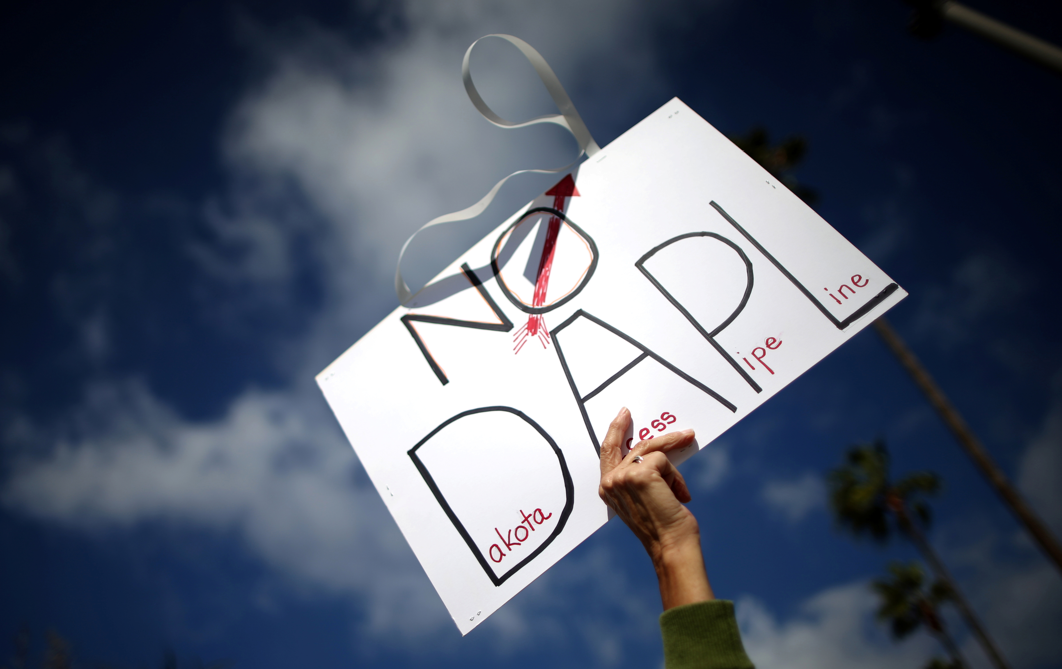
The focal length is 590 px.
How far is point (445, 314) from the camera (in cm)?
61.8
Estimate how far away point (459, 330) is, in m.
0.603
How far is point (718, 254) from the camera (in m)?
0.529
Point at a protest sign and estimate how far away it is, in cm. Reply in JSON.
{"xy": [589, 344], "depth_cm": 53.7}
